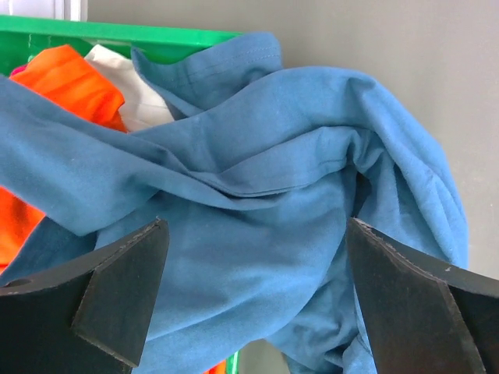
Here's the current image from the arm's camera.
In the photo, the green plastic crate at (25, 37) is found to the left of the gripper.
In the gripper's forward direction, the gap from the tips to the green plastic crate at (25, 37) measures 168 millimetres.
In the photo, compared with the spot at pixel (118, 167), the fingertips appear lower.
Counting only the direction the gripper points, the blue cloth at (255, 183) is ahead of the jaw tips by 48 millimetres.
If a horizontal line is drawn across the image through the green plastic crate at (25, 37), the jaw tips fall below it.
